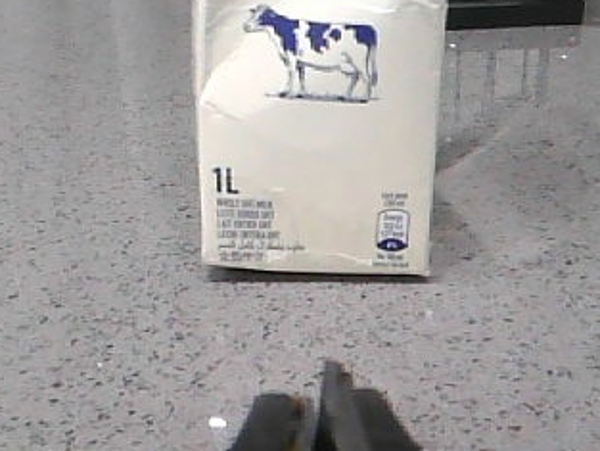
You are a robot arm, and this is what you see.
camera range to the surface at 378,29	10.4 inches
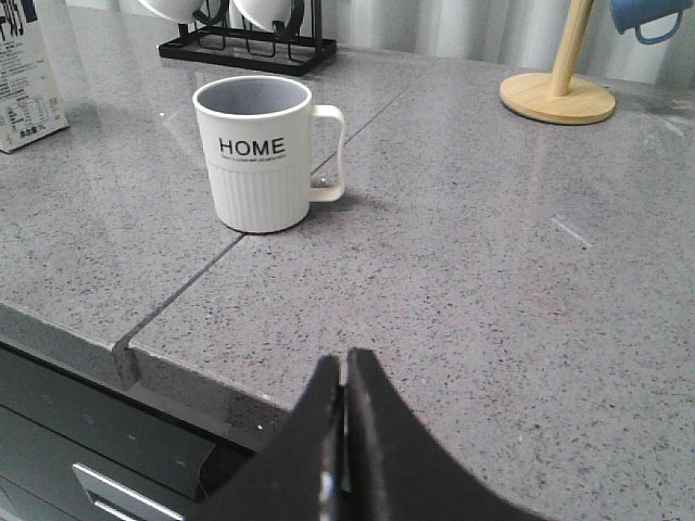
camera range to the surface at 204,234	16.1 inches
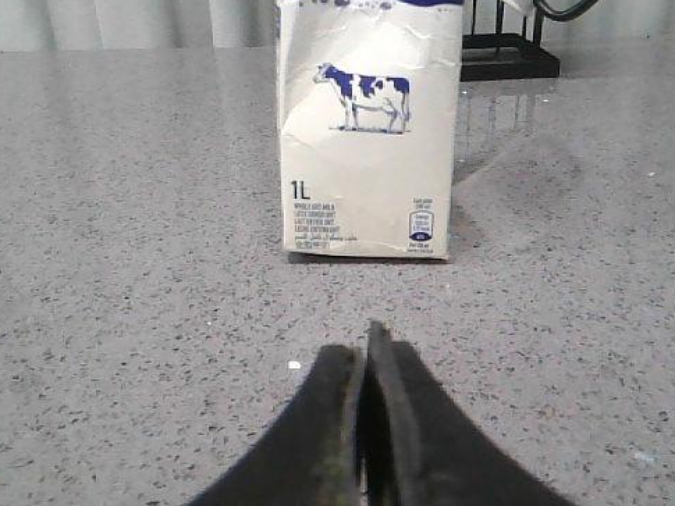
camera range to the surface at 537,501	2.8 inches
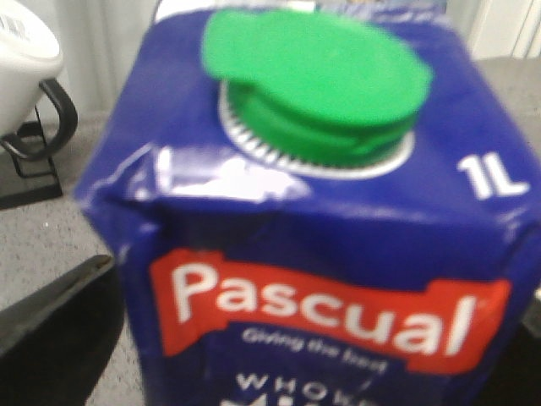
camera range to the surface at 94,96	19.6 inches
